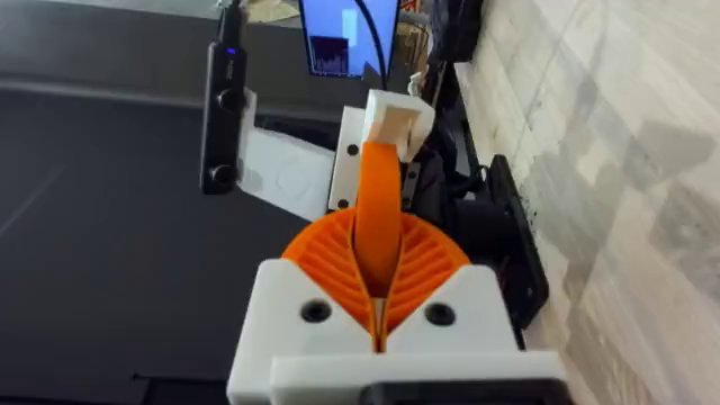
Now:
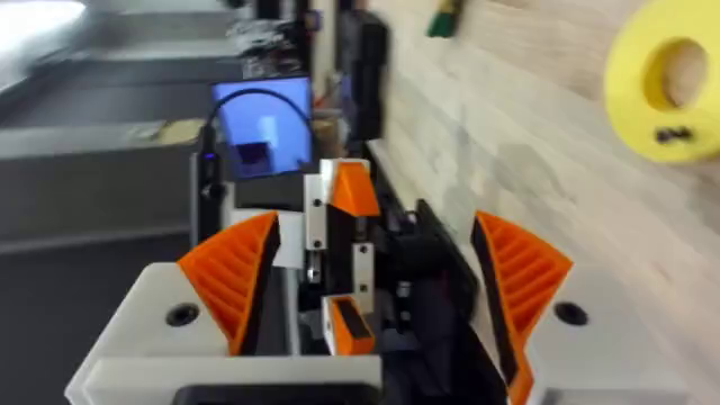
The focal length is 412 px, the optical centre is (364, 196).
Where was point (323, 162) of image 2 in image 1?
[369, 97]
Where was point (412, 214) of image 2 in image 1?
[484, 169]
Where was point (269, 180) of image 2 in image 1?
[342, 82]
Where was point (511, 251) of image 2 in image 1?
on the gripper
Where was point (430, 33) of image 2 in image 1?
out of view
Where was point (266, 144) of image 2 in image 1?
[345, 41]
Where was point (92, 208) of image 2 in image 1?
[174, 76]
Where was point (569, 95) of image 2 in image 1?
out of view
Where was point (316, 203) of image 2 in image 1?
[351, 150]
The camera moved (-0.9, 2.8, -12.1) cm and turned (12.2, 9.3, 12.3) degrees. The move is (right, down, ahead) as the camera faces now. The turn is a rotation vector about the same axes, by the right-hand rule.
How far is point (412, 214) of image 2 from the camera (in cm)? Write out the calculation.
Same point in image 1: (484, 169)
Lens distortion: small
With the camera's turn undone = (484, 169) rotated by (-12.2, -9.3, -12.3) degrees = (416, 239)
Shift in y = 239 - 214 = 25 px
Pixels from centre = 239 - 196 = 43 px
Depth = (focal length · move down - pixels from centre · move ahead) / shift = (412 · 2.8 - 43 · (-12.1)) / 25 = (1153.6 - (-520.3)) / 25 = 1673.9 / 25 = 67.0 cm
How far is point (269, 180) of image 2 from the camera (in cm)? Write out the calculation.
Same point in image 1: (342, 82)
Lens distortion: small
With the camera's turn undone = (342, 82) rotated by (-12.2, -9.3, -12.3) degrees = (261, 185)
Shift in x = 261 - 269 = -8 px, too small to triangulate
Estimated depth ≈ 340.1 cm
